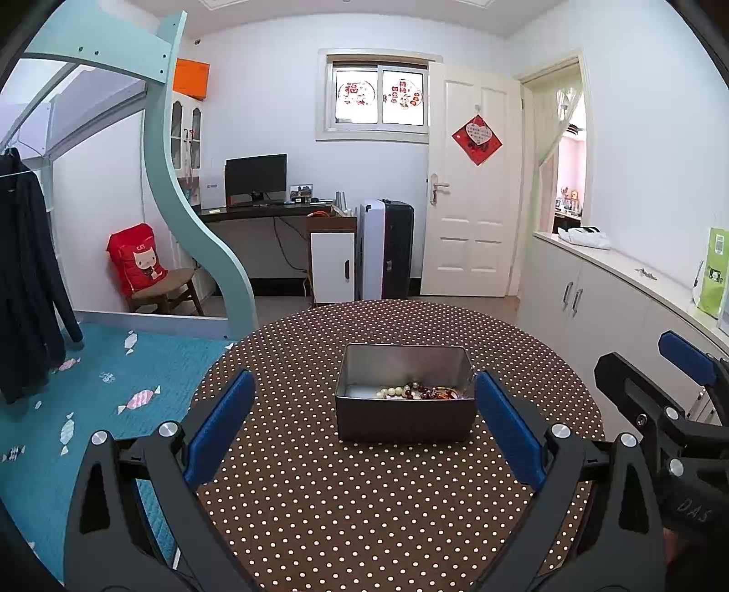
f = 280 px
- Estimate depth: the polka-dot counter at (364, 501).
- approx. 0.199 meters
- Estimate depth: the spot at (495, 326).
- approx. 0.491 meters
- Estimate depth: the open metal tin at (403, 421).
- approx. 0.248 meters
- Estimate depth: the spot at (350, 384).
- approx. 0.348 meters
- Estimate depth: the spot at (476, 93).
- approx. 1.689 meters
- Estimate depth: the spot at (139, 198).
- approx. 1.417 meters
